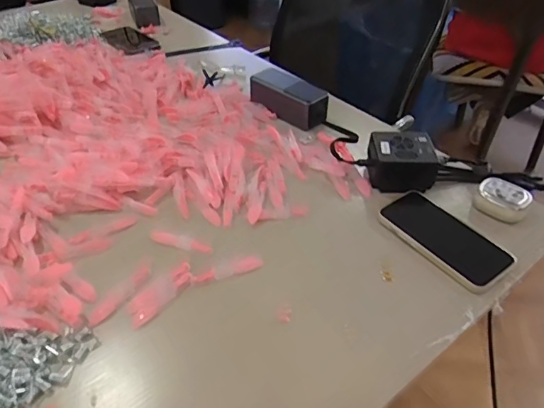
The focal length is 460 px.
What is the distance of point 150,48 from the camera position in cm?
89.0

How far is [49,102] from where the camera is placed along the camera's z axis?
676mm

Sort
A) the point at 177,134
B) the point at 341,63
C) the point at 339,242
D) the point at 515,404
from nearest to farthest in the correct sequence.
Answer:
the point at 339,242
the point at 177,134
the point at 515,404
the point at 341,63

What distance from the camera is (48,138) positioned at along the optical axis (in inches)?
25.31

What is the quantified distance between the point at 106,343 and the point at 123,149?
0.261 m

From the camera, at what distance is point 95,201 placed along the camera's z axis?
0.545 meters

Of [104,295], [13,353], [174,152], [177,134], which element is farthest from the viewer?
[177,134]

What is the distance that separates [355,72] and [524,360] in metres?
1.391

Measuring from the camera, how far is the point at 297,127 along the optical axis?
695mm

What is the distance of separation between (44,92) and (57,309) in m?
0.388

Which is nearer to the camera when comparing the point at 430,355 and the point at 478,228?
the point at 430,355

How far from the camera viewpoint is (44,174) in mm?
570

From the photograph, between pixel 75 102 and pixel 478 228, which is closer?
pixel 478 228

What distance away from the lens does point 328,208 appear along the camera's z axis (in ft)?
1.820

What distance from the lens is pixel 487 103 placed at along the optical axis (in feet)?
5.331

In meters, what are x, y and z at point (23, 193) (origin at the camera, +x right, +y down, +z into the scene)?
(-0.296, -0.013, 0.538)

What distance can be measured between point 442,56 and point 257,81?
42.79 inches

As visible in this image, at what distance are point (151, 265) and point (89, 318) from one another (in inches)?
3.24

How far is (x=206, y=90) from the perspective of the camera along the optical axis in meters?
0.768

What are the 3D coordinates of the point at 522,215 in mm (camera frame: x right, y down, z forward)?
(293, 13, 536)

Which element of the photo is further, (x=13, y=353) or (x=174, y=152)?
(x=174, y=152)

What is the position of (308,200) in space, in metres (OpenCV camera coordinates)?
(0.046, -0.004, 0.564)

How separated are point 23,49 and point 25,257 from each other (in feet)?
1.646
